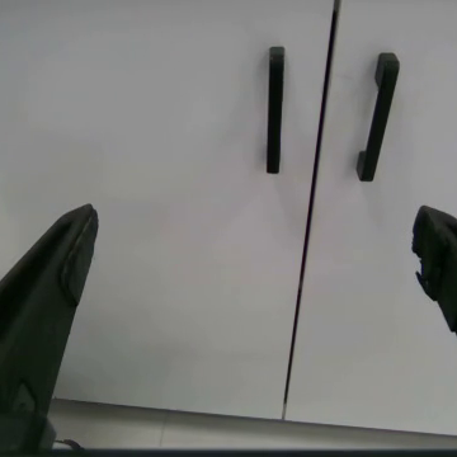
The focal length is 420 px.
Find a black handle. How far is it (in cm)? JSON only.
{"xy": [387, 70], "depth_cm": 32.5}
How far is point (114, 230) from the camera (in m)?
0.471
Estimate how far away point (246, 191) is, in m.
0.428
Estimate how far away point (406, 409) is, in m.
0.679
